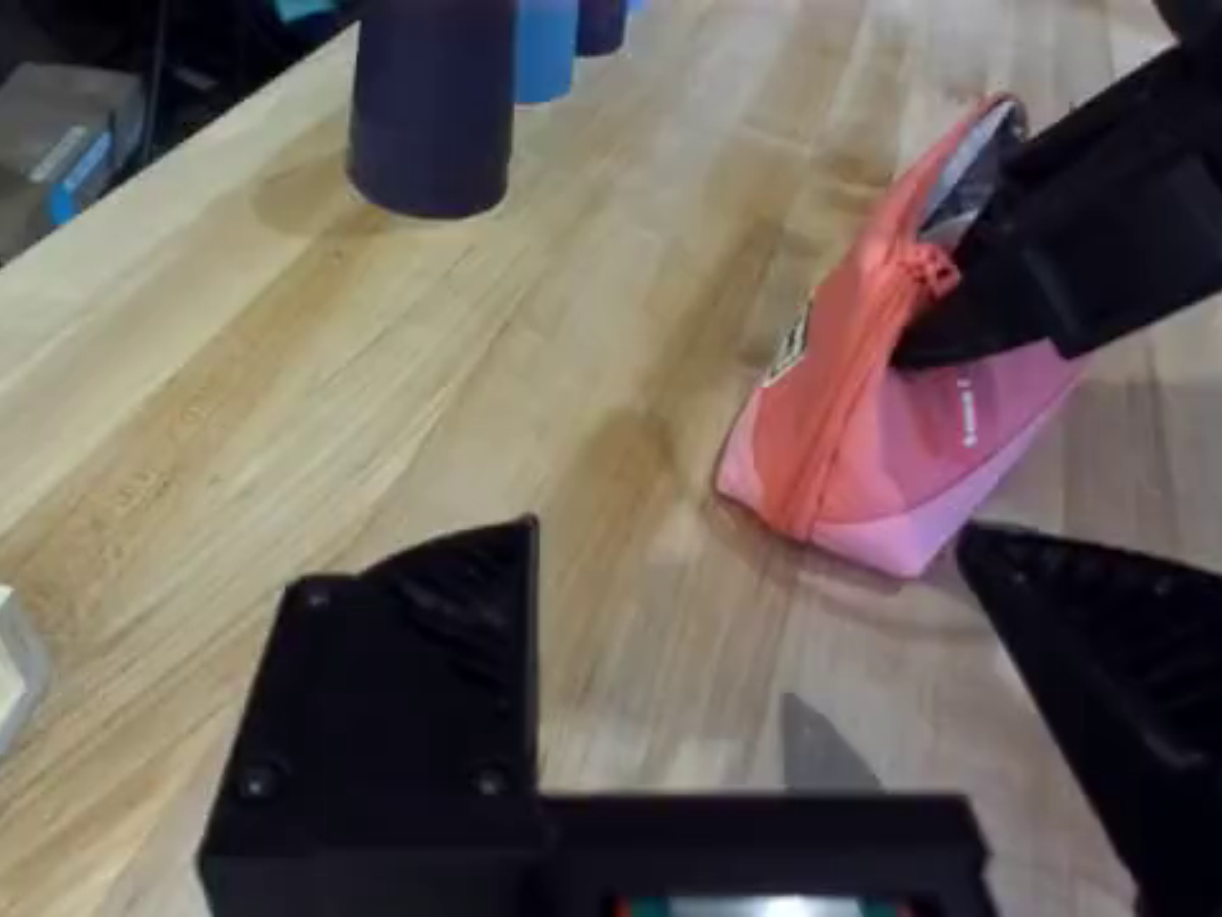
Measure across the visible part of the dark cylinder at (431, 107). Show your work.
True size ≈ 6.8 cm
Endpoints: (356, 106), (513, 110)
Apparent size = √((513 - 356)² + (110 - 106)²) = 157 px
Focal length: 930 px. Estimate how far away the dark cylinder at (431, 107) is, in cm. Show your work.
Depth = focal length × true size / apparent size = 930 × 6.8 / 157 = 40.3 cm
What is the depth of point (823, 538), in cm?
30.4
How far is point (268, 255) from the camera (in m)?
0.383
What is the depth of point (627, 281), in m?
0.409
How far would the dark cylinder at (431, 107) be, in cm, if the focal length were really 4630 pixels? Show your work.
Depth = focal length × true size / apparent size = 4630 × 6.8 / 157 = 200.5 cm
